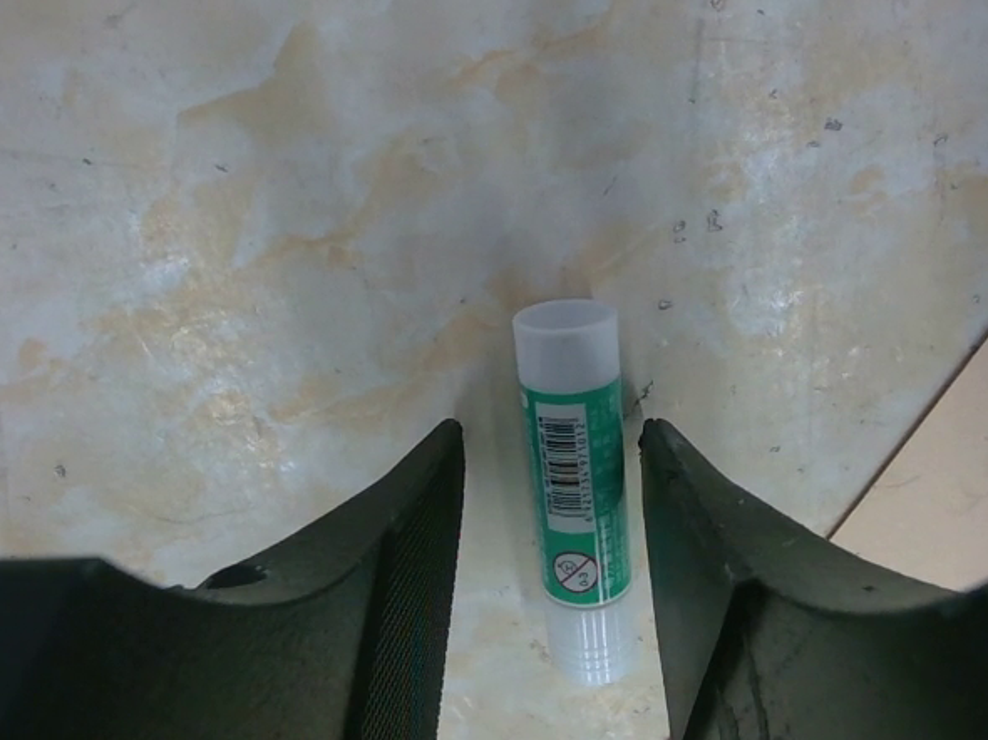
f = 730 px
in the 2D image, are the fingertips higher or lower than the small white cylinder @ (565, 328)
Lower.

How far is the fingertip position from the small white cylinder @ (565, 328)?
1.1 inches.

